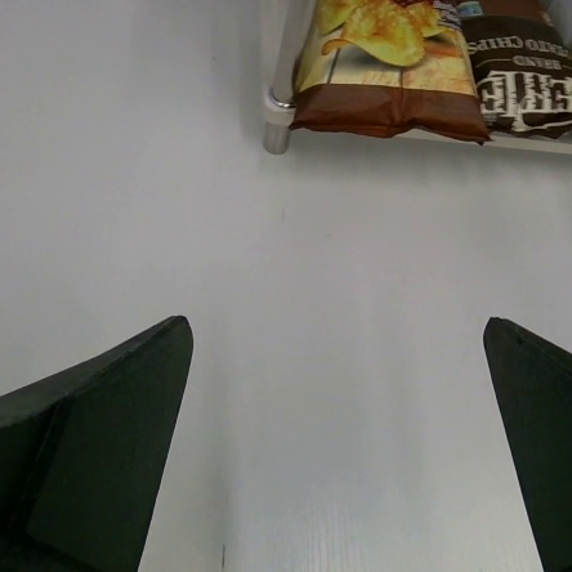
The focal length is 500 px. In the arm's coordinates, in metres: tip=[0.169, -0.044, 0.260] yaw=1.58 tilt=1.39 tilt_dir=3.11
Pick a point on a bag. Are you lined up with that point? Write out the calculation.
Bag: pixel (385, 70)
Spot straight below the gripper: (257, 461)
Gap right in the picture ≈ 0.067 m
Gap up in the picture ≈ 0.298 m
Picture right, in the arm's axes = (cos(yaw), sin(yaw)) = (cos(1.58), sin(1.58)) = (-0.009, 1.000)
Picture up, in the arm's axes = (-sin(yaw), cos(yaw)) = (-1.000, -0.009)
Move = gap right × picture right + gap up × picture up = 0.067 × (-0.009, 1.000) + 0.298 × (-1.000, -0.009) = (-0.299, 0.064) m
New position = tip + move = (0.169, -0.044) + (-0.299, 0.064) = (-0.130, 0.020) m
Length of the move = √((-0.299)² + 0.064²) = 0.306 m
Lined up (within 0.02 m)? 0.306 ≥ 0.02, so no
